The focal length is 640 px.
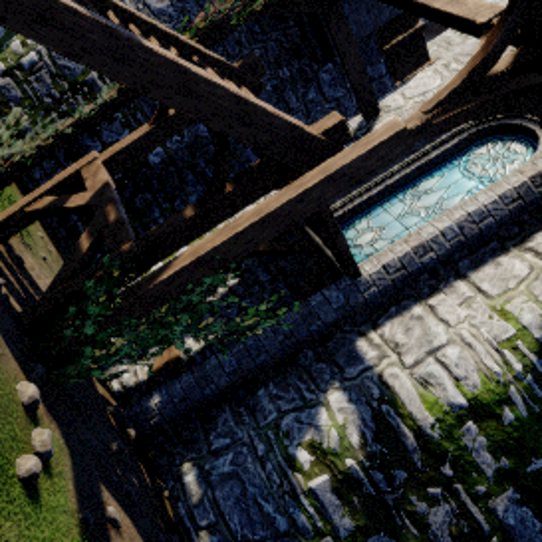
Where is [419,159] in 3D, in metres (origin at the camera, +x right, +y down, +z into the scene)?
(2.60, -2.06, 12.55)

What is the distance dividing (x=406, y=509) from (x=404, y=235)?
183 inches

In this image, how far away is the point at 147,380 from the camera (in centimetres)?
1115

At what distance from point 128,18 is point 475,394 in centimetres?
735

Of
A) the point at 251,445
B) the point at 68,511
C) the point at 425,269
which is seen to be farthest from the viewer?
the point at 425,269

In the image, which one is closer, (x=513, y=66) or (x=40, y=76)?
(x=513, y=66)

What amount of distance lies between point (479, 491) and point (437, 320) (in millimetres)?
2375

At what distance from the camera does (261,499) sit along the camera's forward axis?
9196mm

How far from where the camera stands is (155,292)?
7.26 m

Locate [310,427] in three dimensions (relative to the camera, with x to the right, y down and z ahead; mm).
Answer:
(488, 2280, 9556)

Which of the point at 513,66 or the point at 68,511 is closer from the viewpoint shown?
the point at 68,511

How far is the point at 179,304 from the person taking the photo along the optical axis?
7.51m

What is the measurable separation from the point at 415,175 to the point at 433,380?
179 inches

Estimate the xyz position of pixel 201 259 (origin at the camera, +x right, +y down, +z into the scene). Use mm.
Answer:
(-836, -136, 7246)

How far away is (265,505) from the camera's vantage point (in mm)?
9152

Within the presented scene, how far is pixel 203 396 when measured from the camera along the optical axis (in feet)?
33.4

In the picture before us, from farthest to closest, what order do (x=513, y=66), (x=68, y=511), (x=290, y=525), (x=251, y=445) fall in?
1. (x=251, y=445)
2. (x=290, y=525)
3. (x=513, y=66)
4. (x=68, y=511)

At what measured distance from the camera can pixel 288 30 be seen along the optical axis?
636 inches

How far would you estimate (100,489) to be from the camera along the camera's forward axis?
6870mm

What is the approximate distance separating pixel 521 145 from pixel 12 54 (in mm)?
11921

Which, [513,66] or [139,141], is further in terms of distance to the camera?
[139,141]

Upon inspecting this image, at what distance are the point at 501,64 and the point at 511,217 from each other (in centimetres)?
348

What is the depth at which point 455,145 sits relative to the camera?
41.1 ft
